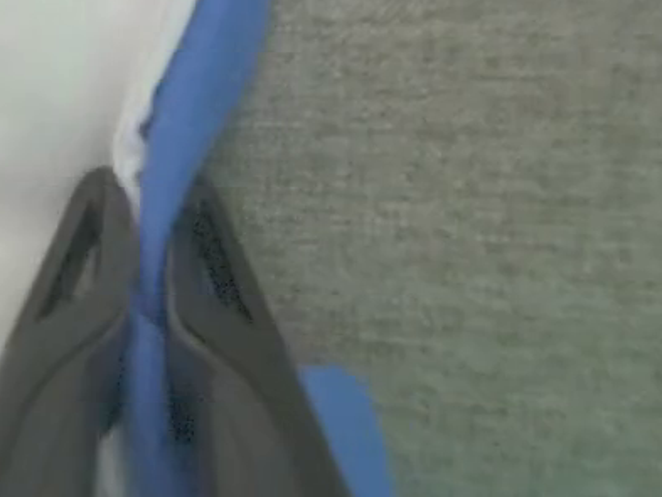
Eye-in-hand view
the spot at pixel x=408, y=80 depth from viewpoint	10.0cm.
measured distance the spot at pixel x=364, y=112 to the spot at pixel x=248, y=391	4.0cm.
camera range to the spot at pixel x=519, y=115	9.8cm.
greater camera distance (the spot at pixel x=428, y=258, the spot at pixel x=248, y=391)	The spot at pixel x=428, y=258.
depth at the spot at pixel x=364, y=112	10.1cm.
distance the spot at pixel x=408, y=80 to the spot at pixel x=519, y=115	1.2cm.
